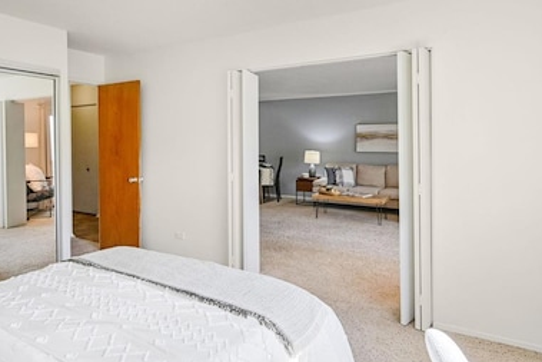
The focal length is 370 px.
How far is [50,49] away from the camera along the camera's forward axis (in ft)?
11.0

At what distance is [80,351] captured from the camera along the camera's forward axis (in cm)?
137

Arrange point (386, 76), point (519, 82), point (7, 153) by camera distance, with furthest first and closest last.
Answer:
point (386, 76), point (7, 153), point (519, 82)

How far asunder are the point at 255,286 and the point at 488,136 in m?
1.90

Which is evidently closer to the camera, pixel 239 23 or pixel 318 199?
pixel 239 23

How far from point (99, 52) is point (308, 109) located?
5.03 meters

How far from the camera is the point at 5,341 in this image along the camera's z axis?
1.41m

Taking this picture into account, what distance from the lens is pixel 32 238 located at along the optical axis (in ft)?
11.4

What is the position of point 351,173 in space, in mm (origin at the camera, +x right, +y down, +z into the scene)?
(1640, -183, 7535)

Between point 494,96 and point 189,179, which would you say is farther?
point 189,179

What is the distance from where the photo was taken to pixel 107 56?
4.50 metres

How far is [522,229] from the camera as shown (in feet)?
8.24

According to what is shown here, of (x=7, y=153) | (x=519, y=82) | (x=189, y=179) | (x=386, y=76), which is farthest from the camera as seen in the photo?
(x=386, y=76)

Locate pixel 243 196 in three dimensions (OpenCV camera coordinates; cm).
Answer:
(-27, 14, 369)

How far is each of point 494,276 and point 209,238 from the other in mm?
2591

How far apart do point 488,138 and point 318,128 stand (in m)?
5.88

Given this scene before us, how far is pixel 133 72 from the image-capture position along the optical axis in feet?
14.3

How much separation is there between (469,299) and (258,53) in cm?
270

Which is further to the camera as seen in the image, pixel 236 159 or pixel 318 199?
pixel 318 199

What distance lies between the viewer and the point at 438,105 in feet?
8.78

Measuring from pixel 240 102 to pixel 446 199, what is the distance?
201 centimetres

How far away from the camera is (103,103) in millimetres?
4449

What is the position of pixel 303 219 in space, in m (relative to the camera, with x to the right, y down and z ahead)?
(0.59, 0.65, 6.61)
